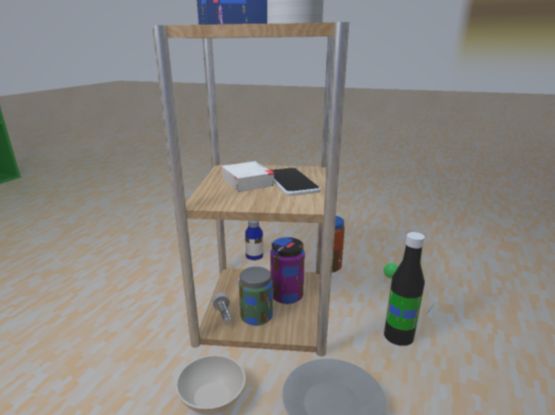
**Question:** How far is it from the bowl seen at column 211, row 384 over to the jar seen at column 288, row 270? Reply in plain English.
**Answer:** ~27.8 cm

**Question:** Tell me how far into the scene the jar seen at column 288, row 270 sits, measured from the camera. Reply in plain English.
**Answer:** Roughly 84.2 cm from the viewpoint.

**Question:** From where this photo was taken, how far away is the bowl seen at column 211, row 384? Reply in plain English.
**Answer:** About 68.2 cm.

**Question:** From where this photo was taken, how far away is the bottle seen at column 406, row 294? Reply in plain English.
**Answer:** Around 73.8 cm.

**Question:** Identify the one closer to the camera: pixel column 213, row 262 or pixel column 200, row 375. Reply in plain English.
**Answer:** Going with pixel column 200, row 375.

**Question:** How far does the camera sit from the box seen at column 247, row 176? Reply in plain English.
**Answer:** It's roughly 74.8 cm from the lens.

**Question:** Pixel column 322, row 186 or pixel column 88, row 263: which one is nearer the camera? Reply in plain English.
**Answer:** pixel column 322, row 186

